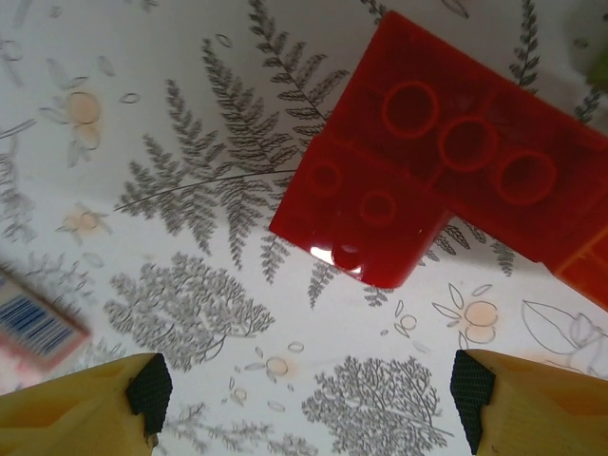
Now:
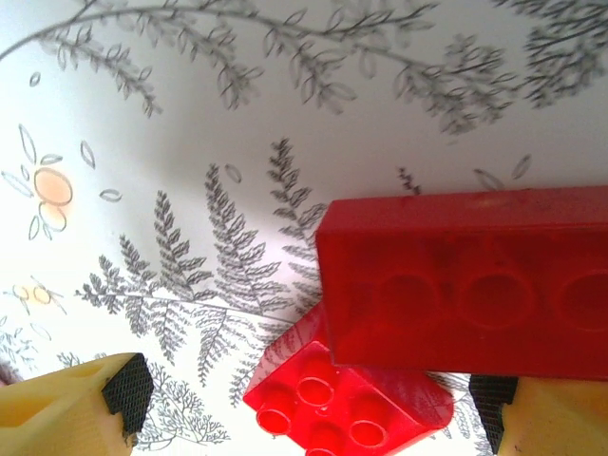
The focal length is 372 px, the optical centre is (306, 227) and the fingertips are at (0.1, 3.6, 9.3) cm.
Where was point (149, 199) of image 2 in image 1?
[161, 91]
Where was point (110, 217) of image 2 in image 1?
[132, 119]
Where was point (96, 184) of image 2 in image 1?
[117, 93]
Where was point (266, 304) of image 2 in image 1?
[275, 159]
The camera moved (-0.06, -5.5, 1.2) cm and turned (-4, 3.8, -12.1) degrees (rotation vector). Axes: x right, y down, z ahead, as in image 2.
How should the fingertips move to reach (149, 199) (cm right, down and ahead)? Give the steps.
In image 1: (161, 91)
Lens distortion: small
With the camera's turn undone = (161, 91) rotated by (4, -3.8, 12.1) degrees = (164, 25)
Shift in y = 25 - 199 = -174 px
Pixels from centre = 25 - 227 = -202 px
Depth = (focal length * move down - pixels from centre * move ahead) / shift = (372 * (-5.5) - (-202) * 1.2) / (-174) = (-2046 - (-242.4)) / (-174) = -1803.6 / (-174) = 10.4 cm
Right of the camera = (x - centre x) * depth / focal length = (149 - 306) * 10.4 / 372 = -4.4 cm
Down from the camera = (y - centre y) * depth / focal length = (199 - 227) * 10.4 / 372 = -0.8 cm
From the fingertips = (right, down, depth) - fingertips = (-4.4, -0.8, 10.4) - (0.1, 3.6, 9.3) = (-4.5, -4.4, 1.1) cm
Would closing now pinch that exact spot? no
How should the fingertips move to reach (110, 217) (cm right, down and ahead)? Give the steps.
In image 1: (132, 119)
Lens distortion: small
With the camera's turn undone = (132, 119) rotated by (4, -3.8, 12.1) degrees = (127, 47)
Shift in y = 47 - 217 = -170 px
Pixels from centre = 47 - 227 = -180 px
Depth = (focal length * move down - pixels from centre * move ahead) / shift = (372 * (-5.5) - (-180) * 1.2) / (-170) = (-2046 - (-216)) / (-170) = -1830 / (-170) = 10.8 cm
Right of the camera = (x - centre x) * depth / focal length = (110 - 306) * 10.8 / 372 = -5.7 cm
Down from the camera = (y - centre y) * depth / focal length = (217 - 227) * 10.8 / 372 = -0.3 cm
From the fingertips = (right, down, depth) - fingertips = (-5.7, -0.3, 10.8) - (0.1, 3.6, 9.3) = (-5.8, -3.9, 1.5) cm
Would closing now pinch that exact spot? no
